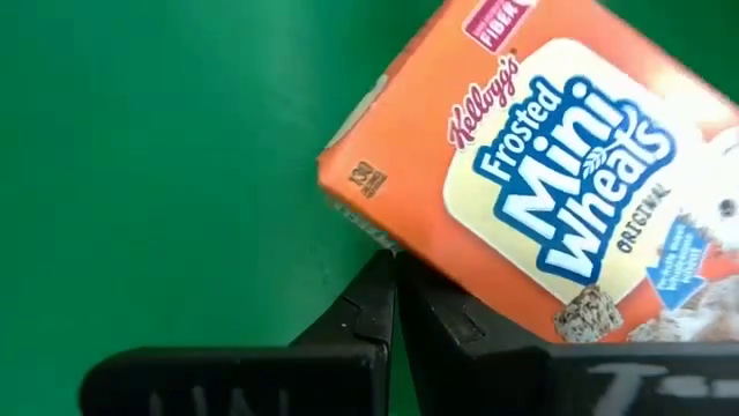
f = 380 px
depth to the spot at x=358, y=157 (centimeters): 8.1
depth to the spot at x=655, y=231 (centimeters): 8.5
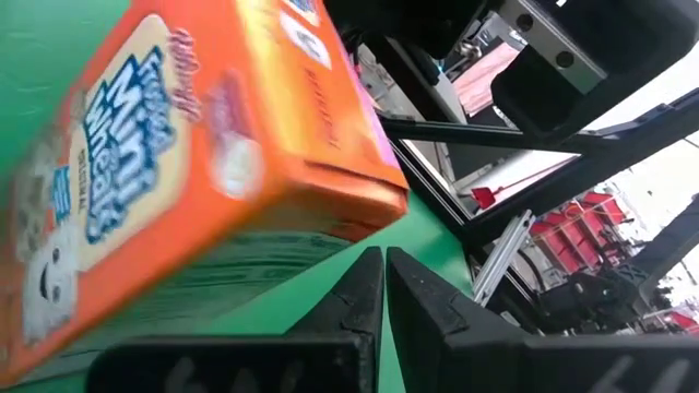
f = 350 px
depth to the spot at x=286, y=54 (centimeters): 6.2
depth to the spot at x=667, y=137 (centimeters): 41.4
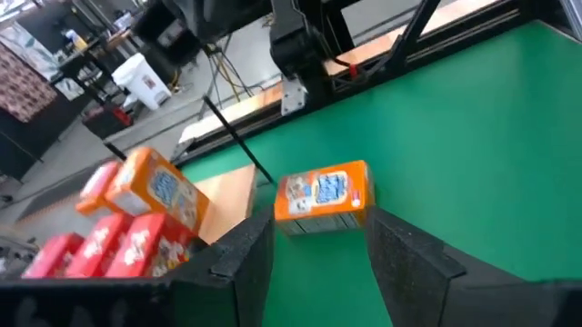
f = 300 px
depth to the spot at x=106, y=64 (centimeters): 403.3
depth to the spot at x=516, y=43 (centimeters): 43.8
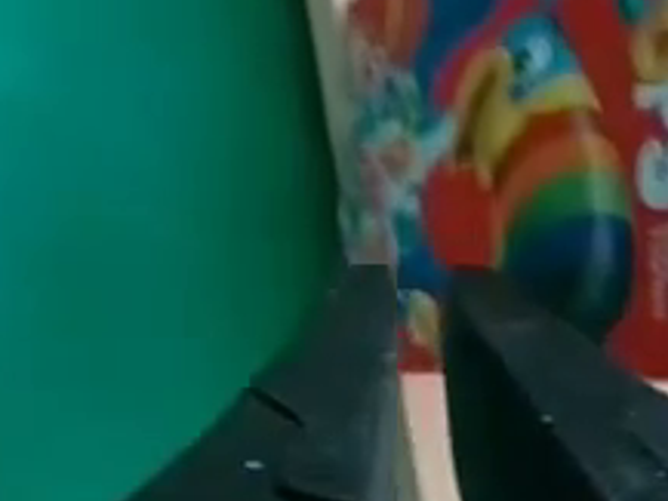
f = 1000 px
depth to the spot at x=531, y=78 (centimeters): 13.8
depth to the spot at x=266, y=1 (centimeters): 23.8
